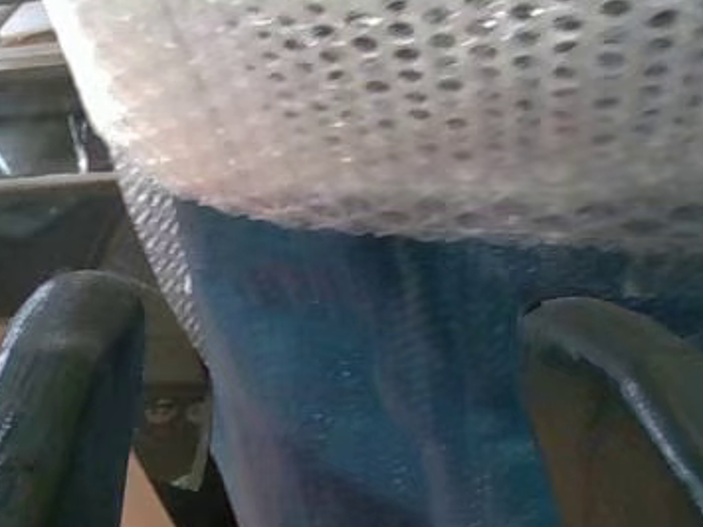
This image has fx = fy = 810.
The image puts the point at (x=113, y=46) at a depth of 6.9 in.
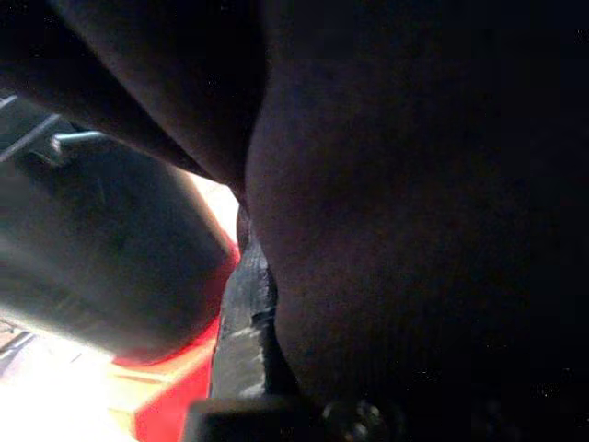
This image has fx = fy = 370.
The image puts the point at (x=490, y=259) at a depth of 2.4 in.
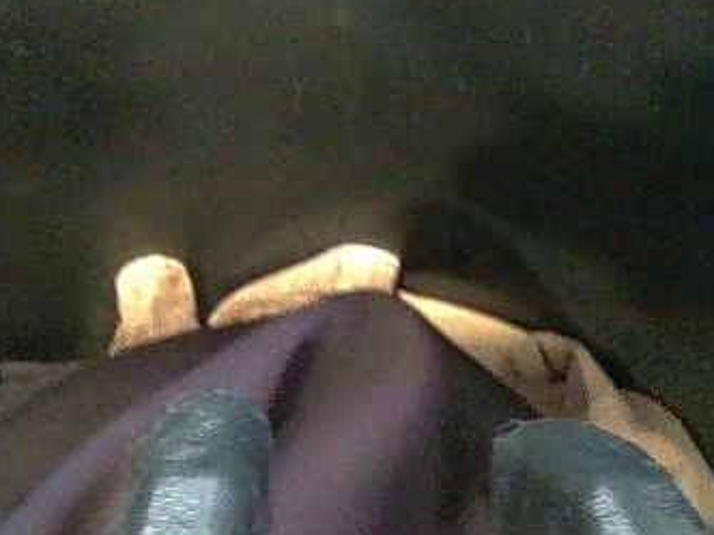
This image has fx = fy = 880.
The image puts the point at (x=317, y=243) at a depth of 10.0 in.
